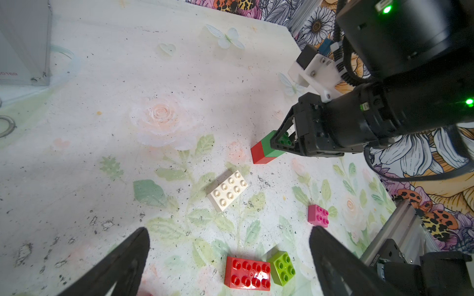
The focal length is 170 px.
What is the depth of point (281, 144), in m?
0.258
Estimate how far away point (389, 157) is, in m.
0.549
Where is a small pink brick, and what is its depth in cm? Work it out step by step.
Location: (318, 214)
Endpoints: (307, 215), (327, 216)
Apparent size = sqrt((327 - 307)**2 + (216 - 215)**2) = 20 px
Real size ~ 3.8 cm
Distance from the camera = focal length * real size / apparent size = 170 * 3.8 / 20 = 32.3 cm
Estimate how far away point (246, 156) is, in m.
0.334
